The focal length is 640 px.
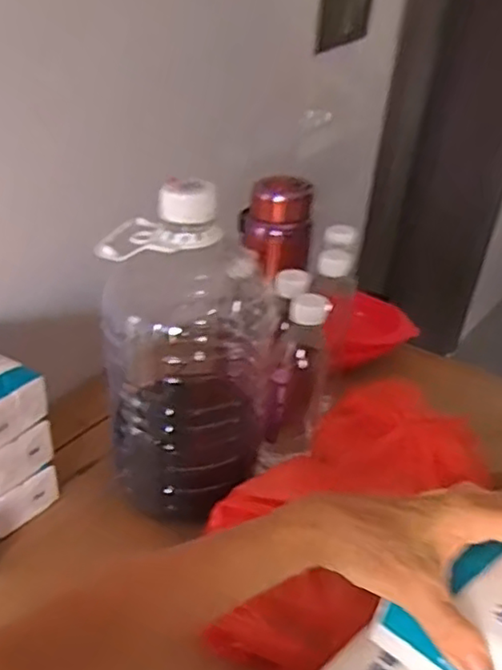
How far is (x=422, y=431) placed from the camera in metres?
0.70

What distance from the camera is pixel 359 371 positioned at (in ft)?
3.09

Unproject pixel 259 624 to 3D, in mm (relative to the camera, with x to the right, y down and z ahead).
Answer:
(9, 247, 514)

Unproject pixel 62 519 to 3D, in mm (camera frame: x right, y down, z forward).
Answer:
(-217, 211, 688)

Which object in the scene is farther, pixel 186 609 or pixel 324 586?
pixel 324 586

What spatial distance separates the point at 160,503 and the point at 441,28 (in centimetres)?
211.9

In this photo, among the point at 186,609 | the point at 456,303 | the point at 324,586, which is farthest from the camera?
the point at 456,303

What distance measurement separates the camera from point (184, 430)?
0.65 m

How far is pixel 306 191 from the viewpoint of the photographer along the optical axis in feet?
2.56

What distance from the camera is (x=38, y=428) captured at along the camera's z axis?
64.3 cm

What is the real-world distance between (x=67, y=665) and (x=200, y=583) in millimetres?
80

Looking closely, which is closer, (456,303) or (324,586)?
(324,586)

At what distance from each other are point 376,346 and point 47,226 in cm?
57.7

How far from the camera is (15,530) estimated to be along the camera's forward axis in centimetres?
64.8

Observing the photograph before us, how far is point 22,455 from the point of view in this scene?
63.2 cm

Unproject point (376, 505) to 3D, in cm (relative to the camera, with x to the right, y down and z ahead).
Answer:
(6.5, 9.1, 33.7)

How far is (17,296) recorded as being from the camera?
1044 millimetres

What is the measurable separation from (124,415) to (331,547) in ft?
1.23

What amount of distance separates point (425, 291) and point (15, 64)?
195.1cm

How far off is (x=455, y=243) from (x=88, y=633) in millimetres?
2415

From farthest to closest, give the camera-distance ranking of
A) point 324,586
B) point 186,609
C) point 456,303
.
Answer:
point 456,303 > point 324,586 > point 186,609

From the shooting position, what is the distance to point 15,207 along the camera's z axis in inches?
39.52
